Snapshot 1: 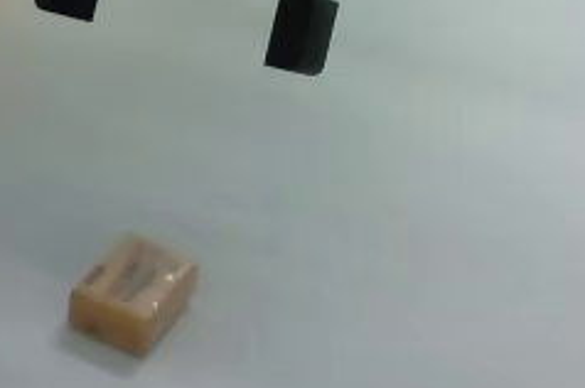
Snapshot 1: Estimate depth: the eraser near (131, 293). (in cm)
Looks like 37.4 cm.
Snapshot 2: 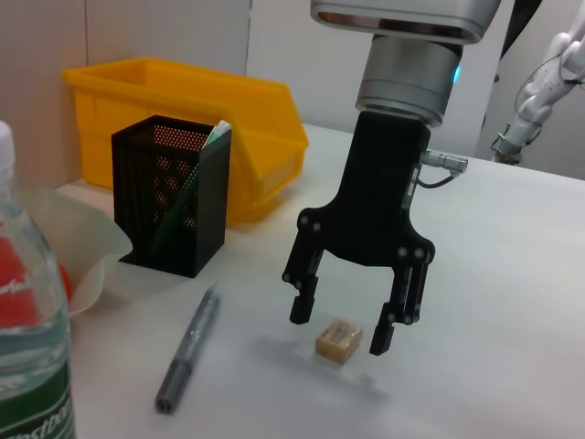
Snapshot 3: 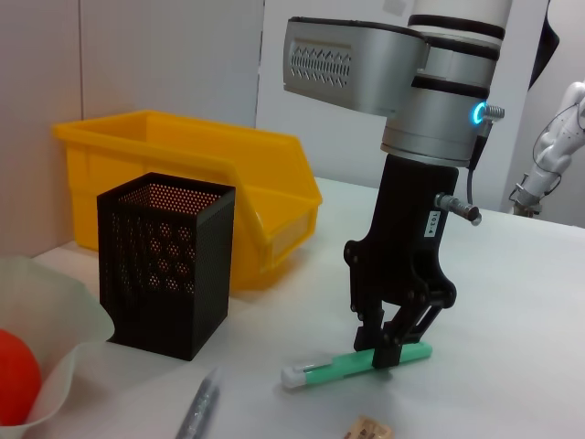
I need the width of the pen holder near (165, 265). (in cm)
The pen holder near (165, 265): about 9.7 cm.
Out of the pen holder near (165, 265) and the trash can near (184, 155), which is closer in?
It's the pen holder.
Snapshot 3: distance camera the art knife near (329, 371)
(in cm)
Around 37.4 cm.
